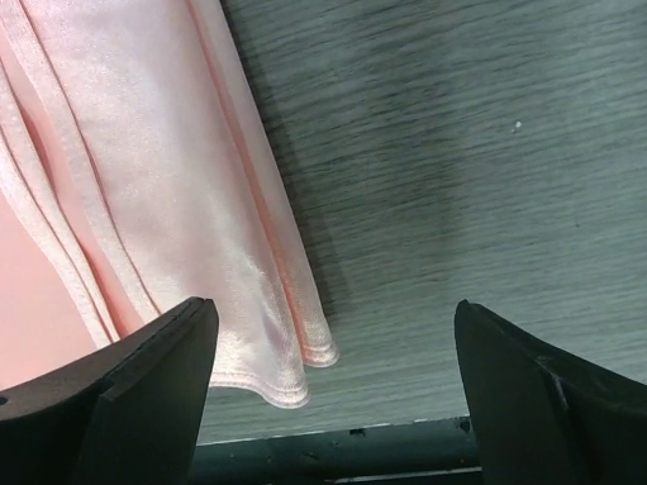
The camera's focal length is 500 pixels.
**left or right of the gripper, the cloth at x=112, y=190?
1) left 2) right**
1)

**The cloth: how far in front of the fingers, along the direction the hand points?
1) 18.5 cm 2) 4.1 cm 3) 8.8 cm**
2)

